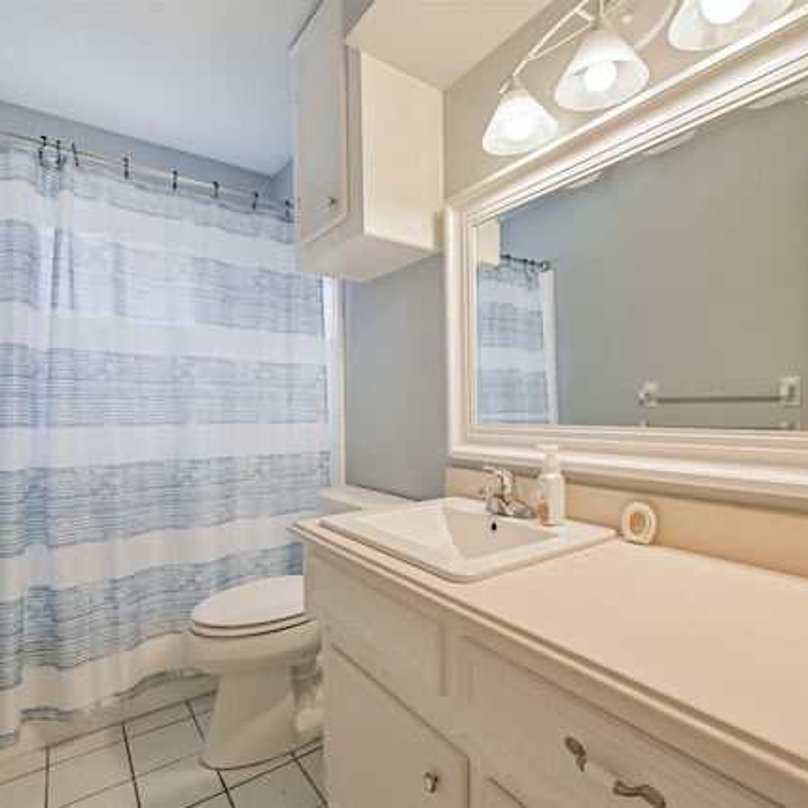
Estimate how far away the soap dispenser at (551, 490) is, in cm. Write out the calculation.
Opposite edges: (551, 444), (551, 526)
Actual size: about 17.9 cm
Size in pixels = 526 - 444 = 82 px
Focal length: about 480 px
Depth = focal length * actual size / size in pixels = 480 * 17.9 / 82 = 104.8 cm
